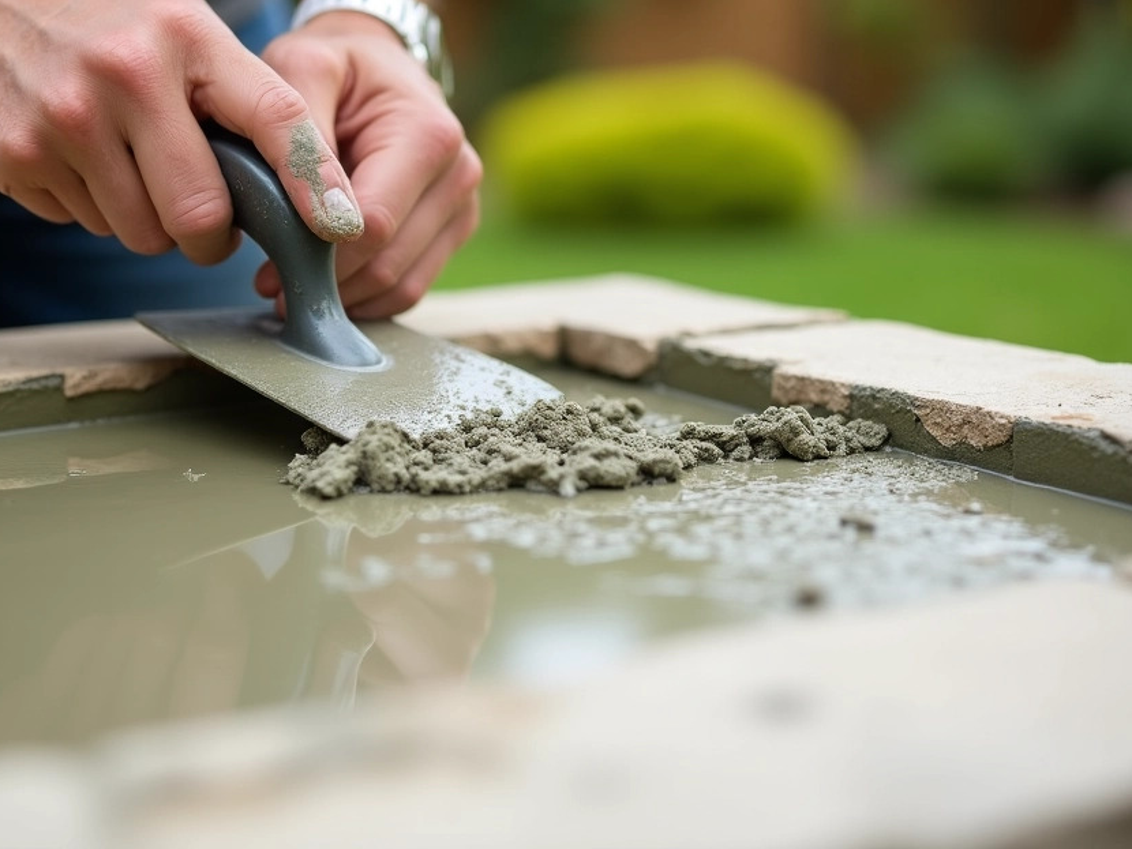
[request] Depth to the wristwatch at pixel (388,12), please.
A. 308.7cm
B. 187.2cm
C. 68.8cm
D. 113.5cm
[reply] C. 68.8cm
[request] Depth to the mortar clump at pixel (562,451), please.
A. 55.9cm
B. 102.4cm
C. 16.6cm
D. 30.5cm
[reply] A. 55.9cm
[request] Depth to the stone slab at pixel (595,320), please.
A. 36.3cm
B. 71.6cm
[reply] B. 71.6cm
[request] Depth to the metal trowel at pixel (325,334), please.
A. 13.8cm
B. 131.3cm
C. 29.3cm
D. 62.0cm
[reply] D. 62.0cm
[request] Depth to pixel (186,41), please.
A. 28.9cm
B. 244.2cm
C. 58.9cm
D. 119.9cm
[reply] C. 58.9cm
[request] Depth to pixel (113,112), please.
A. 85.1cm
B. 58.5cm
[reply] B. 58.5cm
